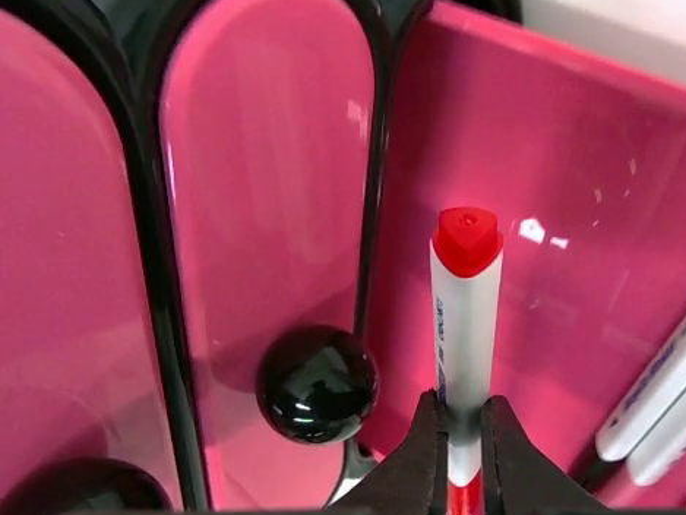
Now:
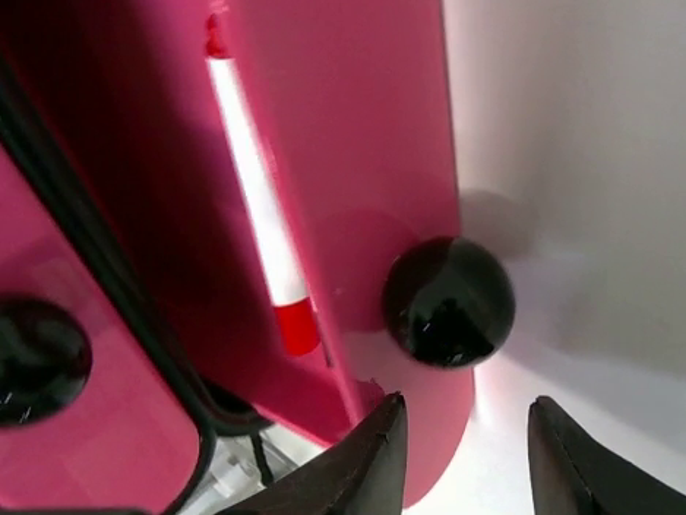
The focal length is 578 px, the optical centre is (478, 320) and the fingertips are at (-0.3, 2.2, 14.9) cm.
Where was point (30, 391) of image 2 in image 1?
[328, 420]
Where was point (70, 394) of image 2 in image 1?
[348, 431]
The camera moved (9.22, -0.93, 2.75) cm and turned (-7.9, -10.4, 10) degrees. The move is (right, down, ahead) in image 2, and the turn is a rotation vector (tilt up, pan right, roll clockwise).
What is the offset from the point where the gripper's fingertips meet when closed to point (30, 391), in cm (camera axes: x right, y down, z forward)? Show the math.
In image 1: (328, 420)
Lens distortion: small
Without the rotation = (328, 420) rotated by (7.9, 10.4, -10) degrees = (449, 352)
Disparity in x = 449 - 30 = 419 px
Pixels from centre = 449 - 478 = -29 px
Depth = (focal length × move right - pixels from centre × move ahead) / disparity = (578 × 9.22 - (-29) × 2.75) / 419 = (5329.16 - (-79.75)) / 419 = 5408.91 / 419 = 12.9 cm
Right of the camera ≈ -10.2 cm
Down from the camera ≈ 1.6 cm
From the fingertips = (right, down, depth) - fingertips = (-10.2, 1.6, 12.9) - (-0.3, 2.2, 14.9) = (-9.9, -0.6, -2.0) cm
If I closed now, would that point be between the fingertips? no
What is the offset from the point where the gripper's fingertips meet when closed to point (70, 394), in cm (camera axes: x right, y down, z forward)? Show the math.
In image 1: (348, 431)
Lens distortion: small
Without the rotation = (348, 431) rotated by (7.9, 10.4, -10) degrees = (469, 360)
Disparity in x = 469 - 70 = 399 px
Pixels from centre = 469 - 478 = -9 px
Depth = (focal length × move right - pixels from centre × move ahead) / disparity = (578 × 9.22 - (-9) × 2.75) / 399 = (5329.16 - (-24.75)) / 399 = 5353.91 / 399 = 13.4 cm
Right of the camera = (x - centre x) × depth / focal length = (70 - 478) × 13.4 / 578 = -9.5 cm
Down from the camera = (y - centre y) × depth / focal length = (394 - 320) × 13.4 / 578 = 1.7 cm
From the fingertips = (right, down, depth) - fingertips = (-9.5, 1.7, 13.4) - (-0.3, 2.2, 14.9) = (-9.2, -0.5, -1.5) cm
If I closed now, would that point be between the fingertips? no
